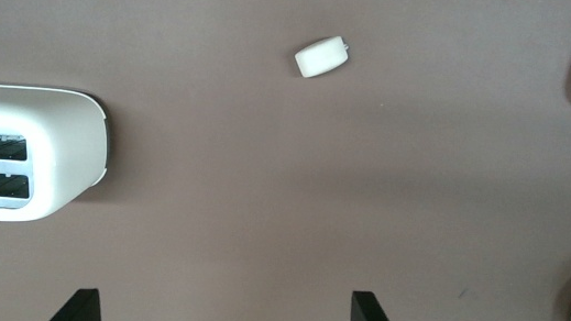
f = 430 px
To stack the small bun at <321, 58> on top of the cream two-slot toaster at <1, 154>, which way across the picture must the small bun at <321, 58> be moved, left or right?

left

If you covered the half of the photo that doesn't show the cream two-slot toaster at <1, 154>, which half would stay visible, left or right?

left

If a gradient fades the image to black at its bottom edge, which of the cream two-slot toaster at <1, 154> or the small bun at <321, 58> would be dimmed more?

the cream two-slot toaster

